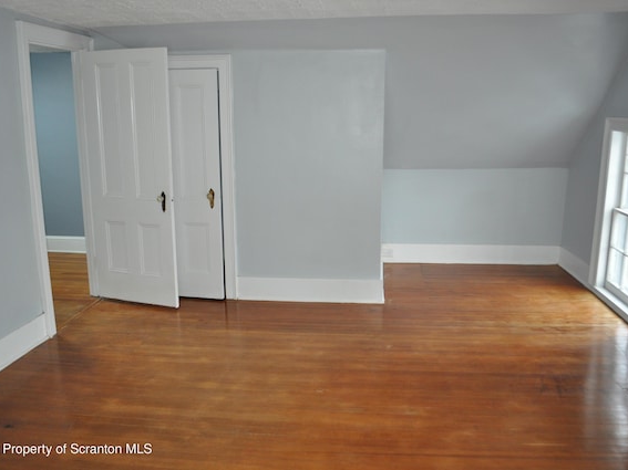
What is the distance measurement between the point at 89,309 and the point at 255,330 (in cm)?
154

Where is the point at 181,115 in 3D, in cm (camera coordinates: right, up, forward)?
(-113, 101, 494)

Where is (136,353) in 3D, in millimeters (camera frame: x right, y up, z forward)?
(-1251, -837, 4124)

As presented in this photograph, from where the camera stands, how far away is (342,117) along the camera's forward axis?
487 cm

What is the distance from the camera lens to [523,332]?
4459 mm

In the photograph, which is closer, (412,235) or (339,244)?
(339,244)

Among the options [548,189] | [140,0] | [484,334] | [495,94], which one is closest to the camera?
[140,0]

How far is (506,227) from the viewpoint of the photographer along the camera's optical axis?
627cm

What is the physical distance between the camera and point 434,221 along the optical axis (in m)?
6.31

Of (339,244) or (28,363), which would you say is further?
(339,244)

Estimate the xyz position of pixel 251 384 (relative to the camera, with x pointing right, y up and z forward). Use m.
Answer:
(-0.39, -0.94, 3.66)

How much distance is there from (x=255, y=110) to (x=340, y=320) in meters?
1.90

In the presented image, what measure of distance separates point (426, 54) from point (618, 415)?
3.03 m

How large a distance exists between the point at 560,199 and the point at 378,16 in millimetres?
3070

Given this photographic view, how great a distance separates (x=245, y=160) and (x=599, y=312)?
3.24 meters

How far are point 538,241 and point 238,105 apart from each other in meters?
3.52

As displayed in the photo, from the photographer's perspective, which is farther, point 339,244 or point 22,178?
point 339,244

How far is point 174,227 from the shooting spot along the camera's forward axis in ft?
16.0

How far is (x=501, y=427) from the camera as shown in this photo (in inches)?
124

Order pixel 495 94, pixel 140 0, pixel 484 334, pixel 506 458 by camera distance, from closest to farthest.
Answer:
pixel 506 458 → pixel 140 0 → pixel 484 334 → pixel 495 94

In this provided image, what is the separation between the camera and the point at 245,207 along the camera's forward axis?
5121 mm

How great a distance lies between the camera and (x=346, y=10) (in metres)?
4.03

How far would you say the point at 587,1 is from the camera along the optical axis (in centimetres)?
376
